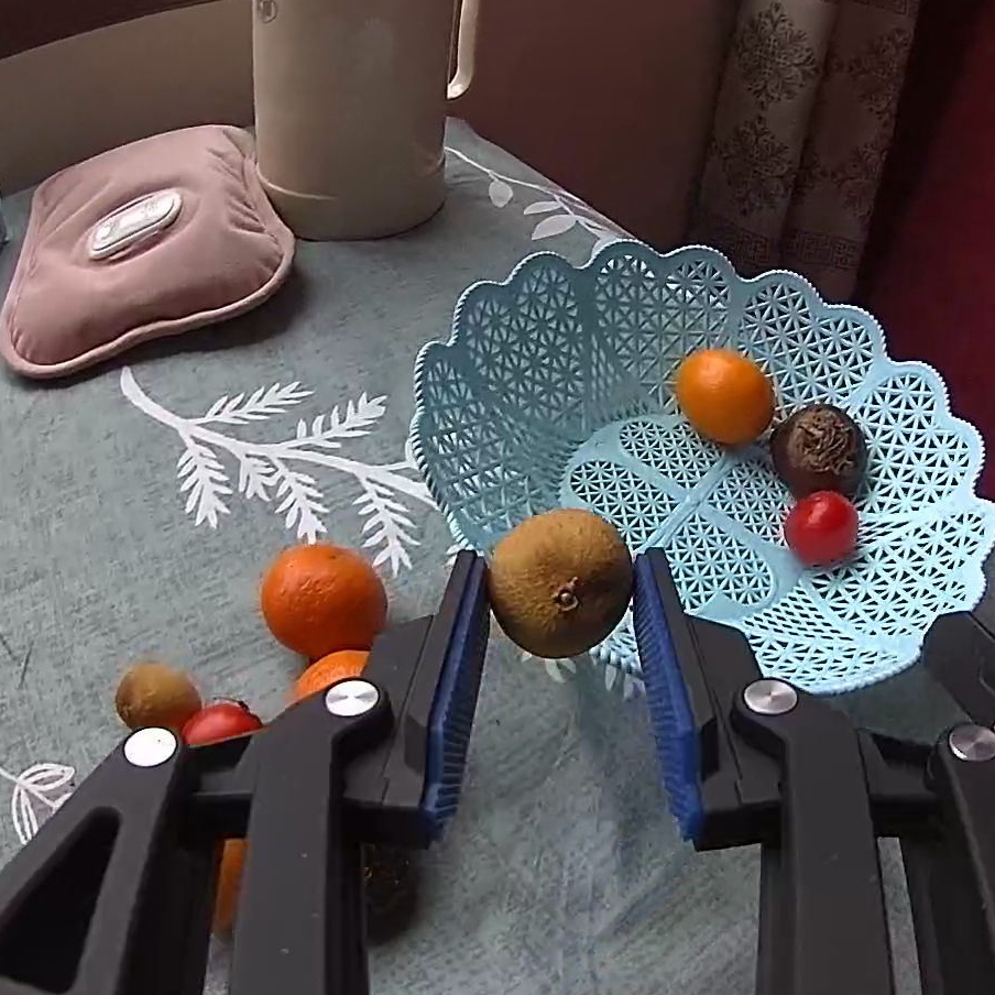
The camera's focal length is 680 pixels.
Question: Which side of the dark wrinkled fruit at <818, 449> is the inner side, facing the brown kiwi, in the image, left or right?
Answer: Left

Question: Suppose a toy car drives from the tomato at <821, 526> straight to the photo's right side. Does it have to cross the middle of the photo?
Answer: No

Question: Split the photo with one vertical cut so the dark wrinkled fruit at <818, 449> and the brown kiwi land in different parts: is the brown kiwi in the right or left part?
Answer: Left

Question: If the photo were rotated 360 degrees, which side would the tomato at <821, 526> end up on, right or left?
Answer: Right

